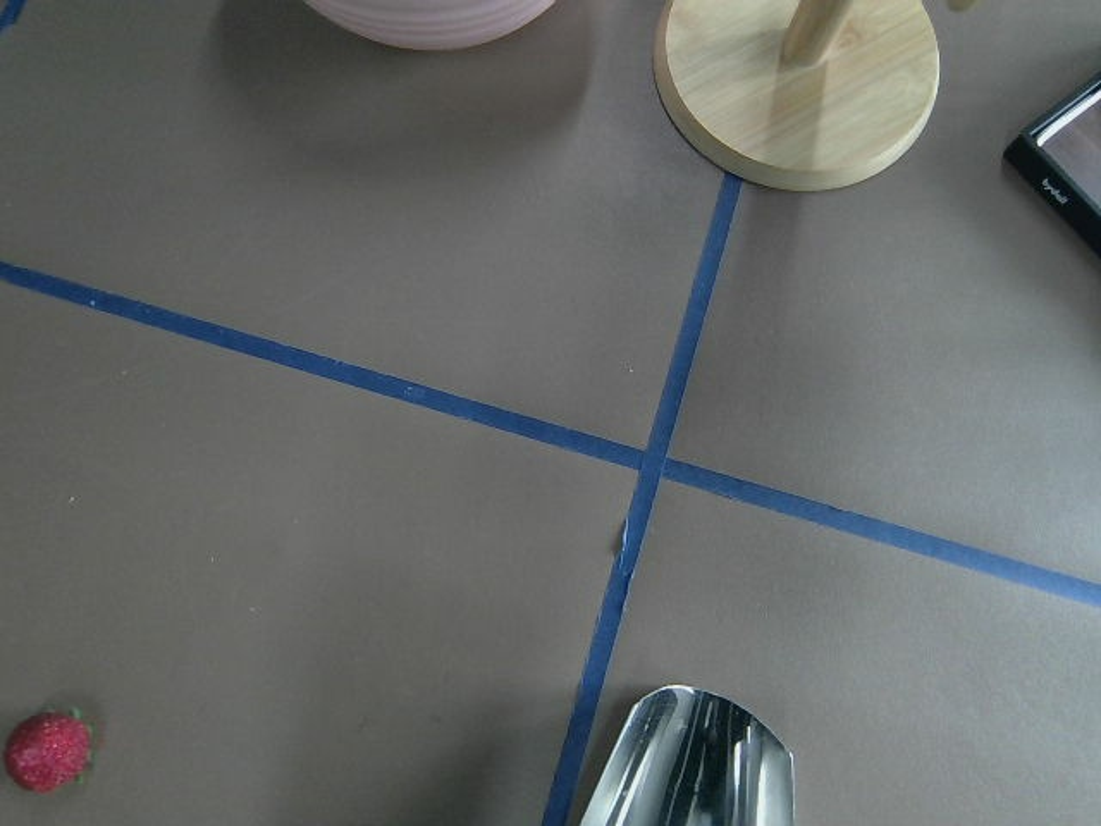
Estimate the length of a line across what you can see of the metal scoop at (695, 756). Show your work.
Real size ≈ 7.8 cm
Opposite edges: (611, 756), (790, 756)
Size in the image = 790 − 611 = 179 px
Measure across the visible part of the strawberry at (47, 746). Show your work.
Real size ≈ 3.0 cm
Opposite edges: (33, 718), (64, 781)
Size in the image = √((64 − 33)² + (781 − 718)²) = 70 px
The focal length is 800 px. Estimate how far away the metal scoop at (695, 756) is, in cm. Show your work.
Depth = focal length × real size ÷ size in the image = 800 × 7.8 ÷ 179 = 34.9 cm
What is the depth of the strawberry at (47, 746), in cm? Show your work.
Depth = focal length × real size ÷ size in the image = 800 × 3.0 ÷ 70 = 34.3 cm
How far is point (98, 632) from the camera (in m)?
0.360
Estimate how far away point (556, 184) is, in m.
0.413
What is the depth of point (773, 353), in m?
0.395
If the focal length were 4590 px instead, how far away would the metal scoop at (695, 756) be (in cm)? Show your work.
Depth = focal length × real size ÷ size in the image = 4590 × 7.8 ÷ 179 = 200.0 cm
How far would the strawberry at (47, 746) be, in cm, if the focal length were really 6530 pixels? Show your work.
Depth = focal length × real size ÷ size in the image = 6530 × 3.0 ÷ 70 = 279.9 cm
